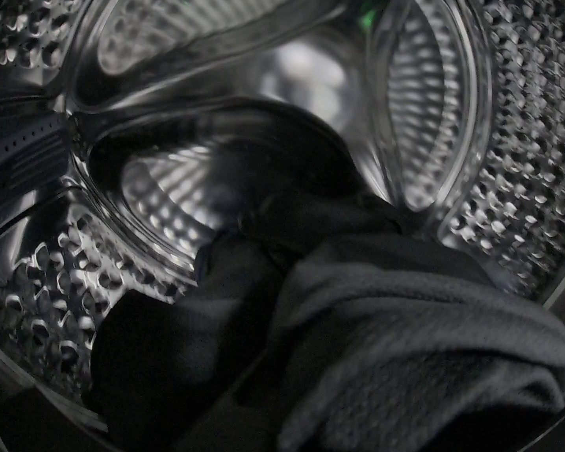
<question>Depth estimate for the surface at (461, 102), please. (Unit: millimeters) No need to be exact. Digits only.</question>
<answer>177</answer>
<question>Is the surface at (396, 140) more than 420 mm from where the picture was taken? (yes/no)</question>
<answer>No</answer>
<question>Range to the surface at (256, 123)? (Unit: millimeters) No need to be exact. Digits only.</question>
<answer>165</answer>
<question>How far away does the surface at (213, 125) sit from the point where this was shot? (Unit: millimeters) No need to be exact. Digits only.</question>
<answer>164</answer>
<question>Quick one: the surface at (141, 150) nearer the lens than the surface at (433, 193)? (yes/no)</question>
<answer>Yes</answer>
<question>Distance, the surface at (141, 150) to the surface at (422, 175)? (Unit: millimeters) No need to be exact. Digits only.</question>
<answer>316</answer>
